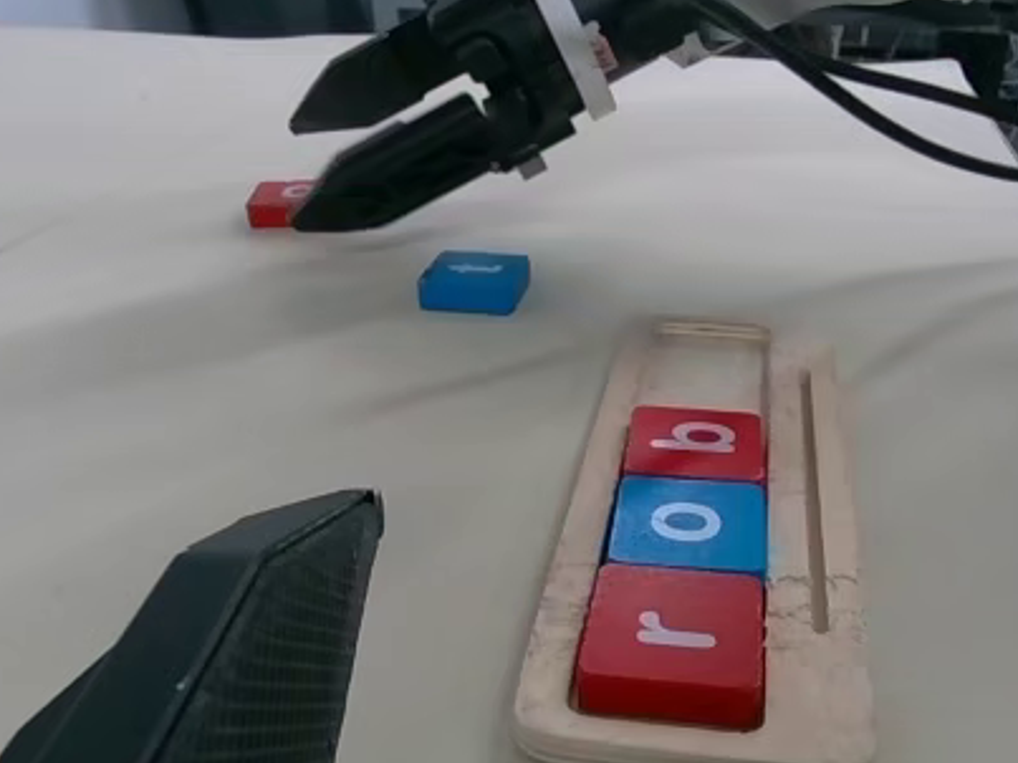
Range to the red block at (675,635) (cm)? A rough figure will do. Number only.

17

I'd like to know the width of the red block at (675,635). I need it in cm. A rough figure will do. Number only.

3

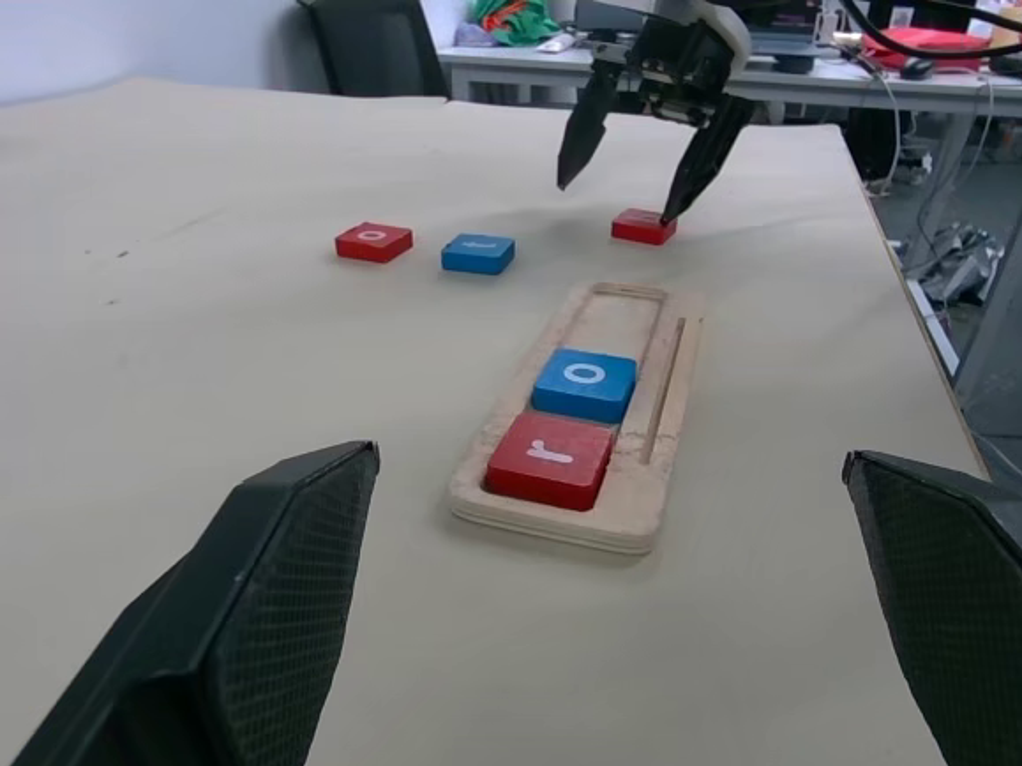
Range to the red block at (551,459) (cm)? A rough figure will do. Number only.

19

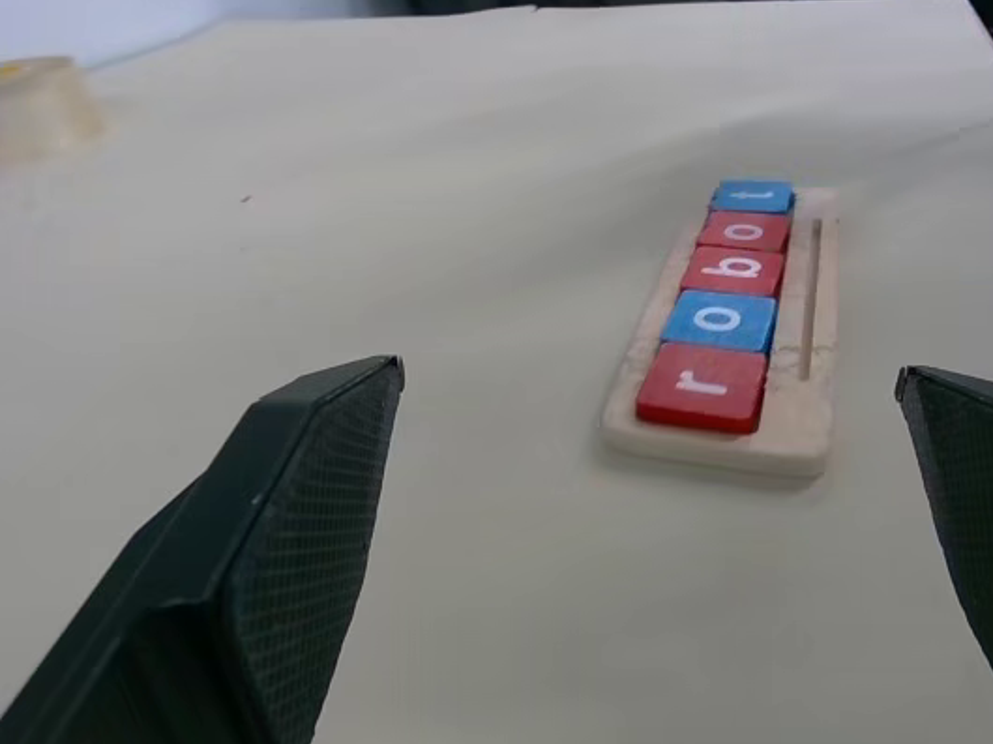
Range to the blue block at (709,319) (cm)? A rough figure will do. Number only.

22

